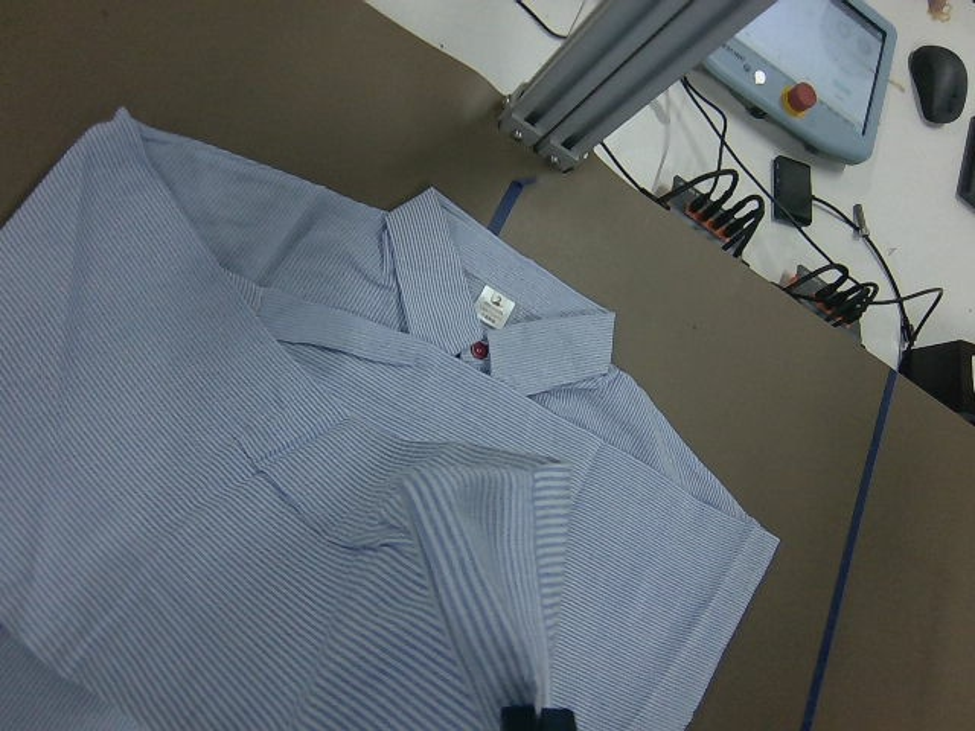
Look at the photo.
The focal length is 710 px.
> quick one: x, y, z of the collar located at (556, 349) from the camera in centimetres? axes x right, y down, z forward.
(4.9, -1.4, 50.6)
